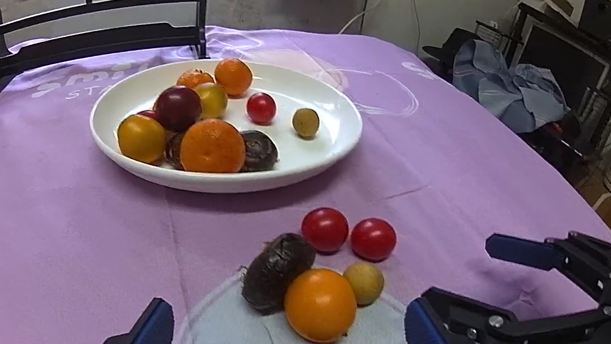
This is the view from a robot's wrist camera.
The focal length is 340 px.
[request] Which side edge of the frame is the white plate at <152, 81> closest to: right or left?
[reply] Left.
[request] Would the centre of the photo get closer to the white plate at <152, 81> if the white plate at <152, 81> were nudged slightly leftward?
[reply] No.
